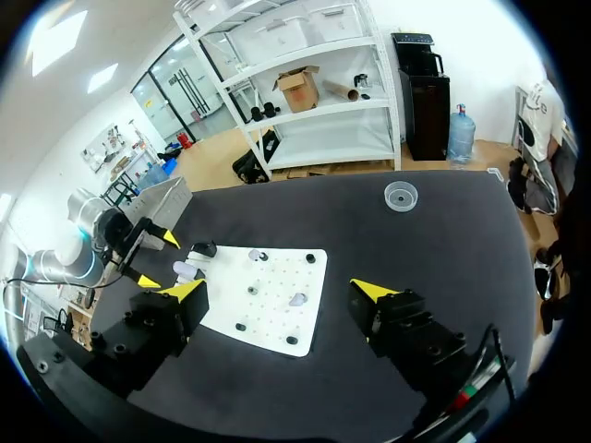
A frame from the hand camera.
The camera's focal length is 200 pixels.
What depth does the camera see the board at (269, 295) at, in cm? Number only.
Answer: 27.3
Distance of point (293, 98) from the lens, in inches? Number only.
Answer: 43.9
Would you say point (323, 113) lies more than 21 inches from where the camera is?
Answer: Yes.
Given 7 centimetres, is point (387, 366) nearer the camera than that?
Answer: No.
